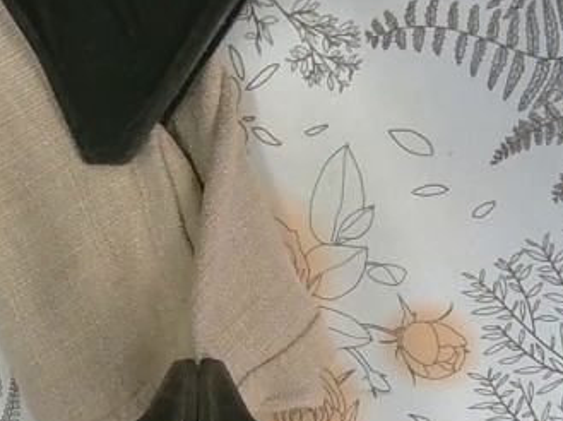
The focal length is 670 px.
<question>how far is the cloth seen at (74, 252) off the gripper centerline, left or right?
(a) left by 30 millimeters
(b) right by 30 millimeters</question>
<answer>(a)</answer>
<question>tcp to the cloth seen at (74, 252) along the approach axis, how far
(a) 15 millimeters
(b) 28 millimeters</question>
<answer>(b)</answer>
